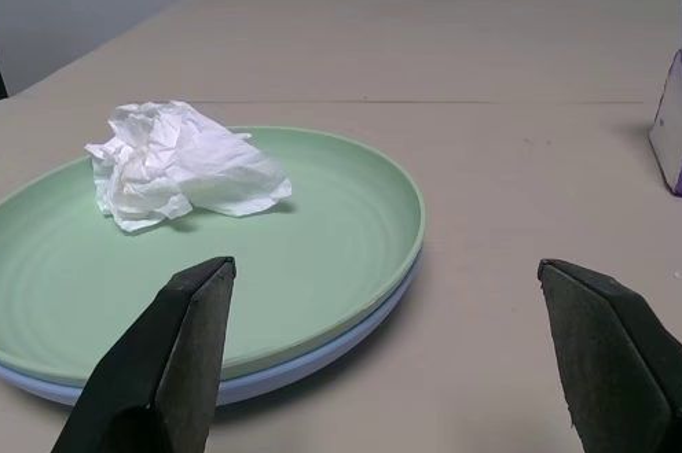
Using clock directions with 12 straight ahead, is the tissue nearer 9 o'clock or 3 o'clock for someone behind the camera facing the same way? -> 9 o'clock
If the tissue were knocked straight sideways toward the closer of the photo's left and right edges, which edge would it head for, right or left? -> Left
